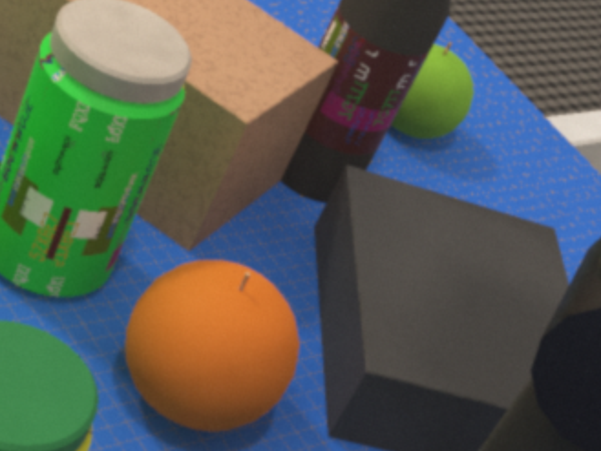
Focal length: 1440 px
How far is point x=207, y=24 from where the picture was taken, in mm? No need to be exact.
802
Of the bottle at x=390, y=22 and point x=53, y=435, which has the smaller depth?
point x=53, y=435
Find the depth of point x=459, y=101. Give it in mm. No need to be exact.
949
